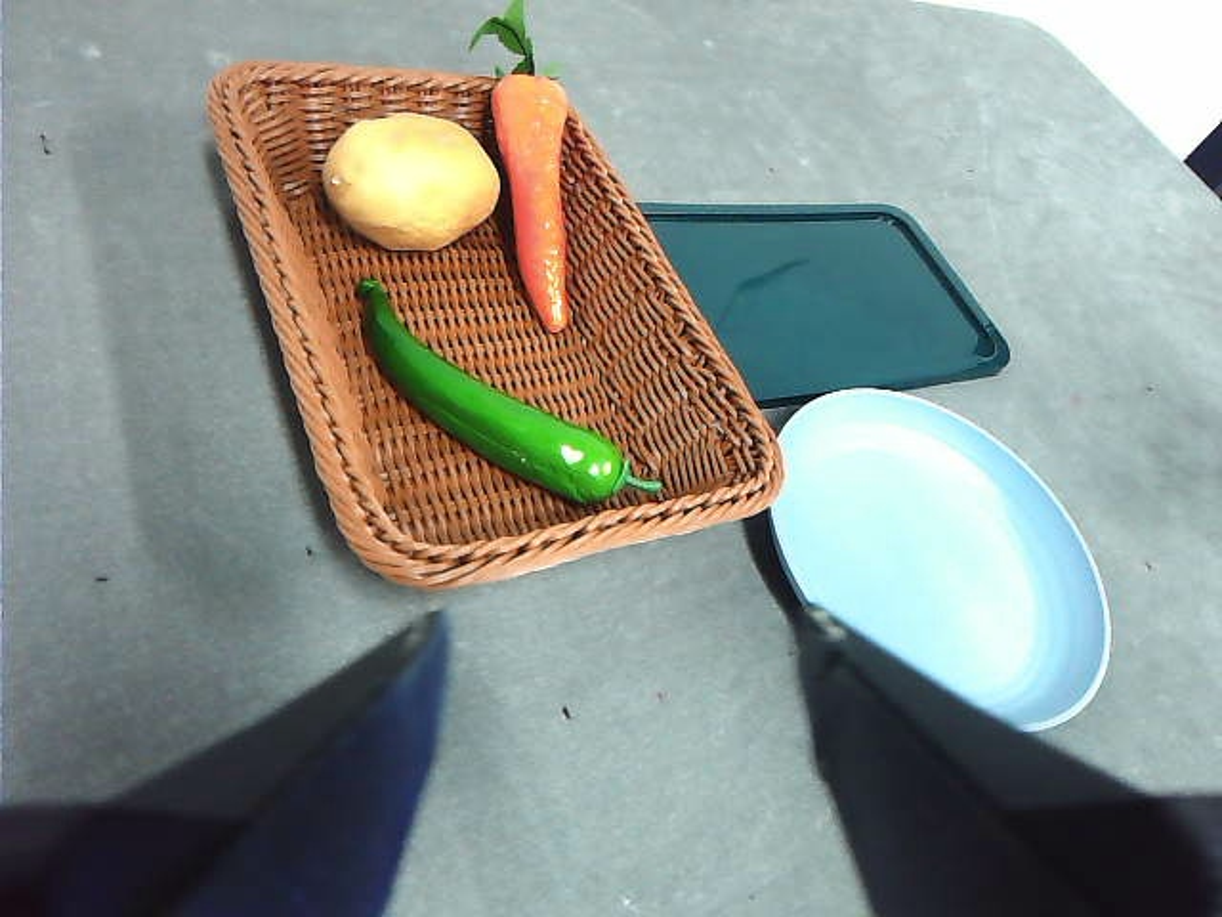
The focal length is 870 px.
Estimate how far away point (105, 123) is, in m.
0.446
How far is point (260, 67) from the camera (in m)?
0.420
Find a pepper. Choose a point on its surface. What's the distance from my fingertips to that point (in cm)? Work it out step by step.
Where the fingertips would meet: at (625, 635), depth ≈ 13.3 cm
Pepper: at (493, 409), depth ≈ 37.2 cm
Forward = object depth − fingertip depth = 37.2 − 13.3 = 23.9 cm
Right of the fingertips ≈ -5.7 cm
Down from the fingertips ≈ -4.8 cm
Distance = √(forward² + right² + down²) = √(23.9² + (-5.7)² + (-4.8)²) = 25.0 cm
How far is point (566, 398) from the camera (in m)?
0.429
